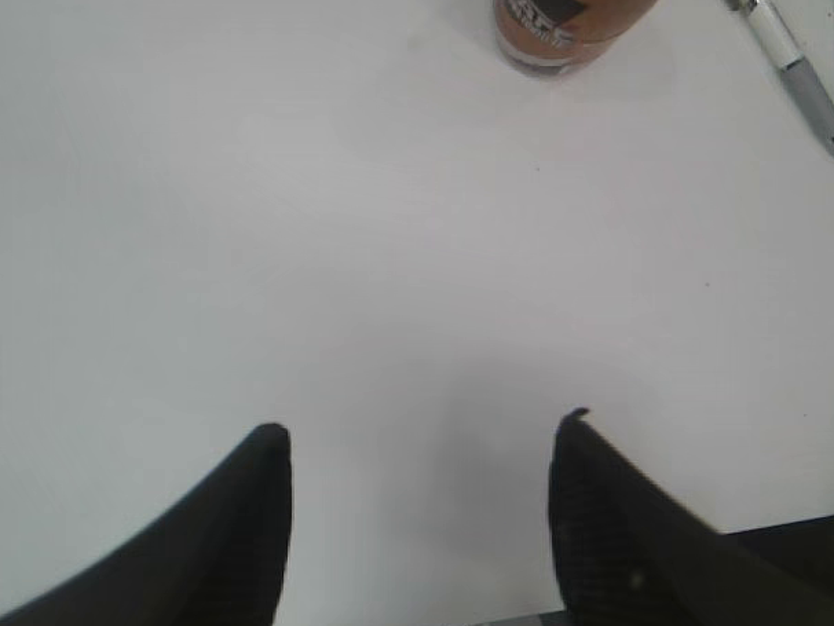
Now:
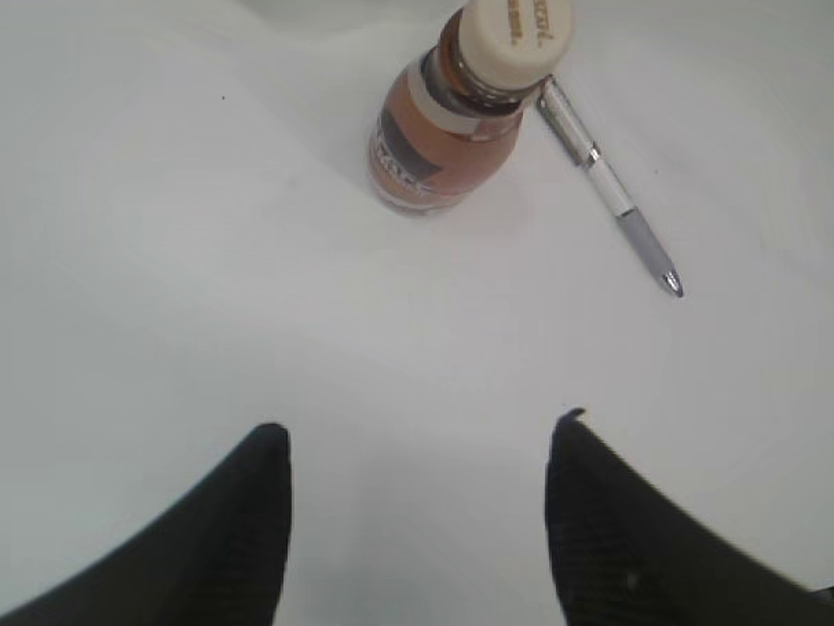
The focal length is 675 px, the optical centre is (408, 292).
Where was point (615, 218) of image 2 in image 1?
[778, 71]
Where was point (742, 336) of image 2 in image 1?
out of view
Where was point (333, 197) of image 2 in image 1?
[457, 57]
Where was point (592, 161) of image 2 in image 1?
[754, 4]
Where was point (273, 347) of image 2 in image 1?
[396, 219]
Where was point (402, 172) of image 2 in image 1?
[538, 17]
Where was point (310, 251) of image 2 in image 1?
[432, 117]
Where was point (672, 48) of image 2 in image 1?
out of view
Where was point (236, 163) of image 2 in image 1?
[354, 23]
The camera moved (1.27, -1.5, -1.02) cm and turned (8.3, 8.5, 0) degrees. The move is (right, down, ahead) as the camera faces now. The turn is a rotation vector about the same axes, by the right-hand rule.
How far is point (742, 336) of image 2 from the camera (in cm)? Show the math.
In image 1: out of view, so can't triangulate
Depth by eye ≈ 38.3 cm
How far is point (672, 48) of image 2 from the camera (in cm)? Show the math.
In image 1: out of view, so can't triangulate
Depth by eye ≈ 38.6 cm
